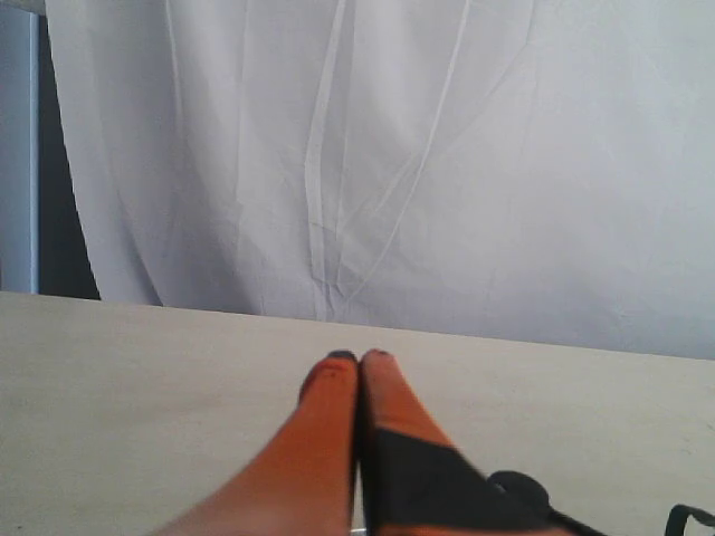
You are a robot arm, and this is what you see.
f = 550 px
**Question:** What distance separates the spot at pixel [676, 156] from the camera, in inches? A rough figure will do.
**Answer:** Close to 21 in.

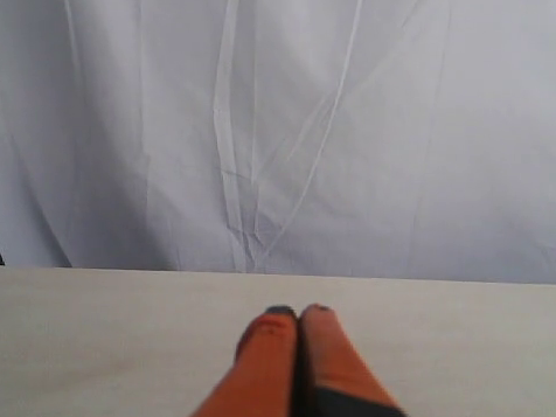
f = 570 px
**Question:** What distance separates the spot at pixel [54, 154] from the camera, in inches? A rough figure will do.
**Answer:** Close to 22 in.

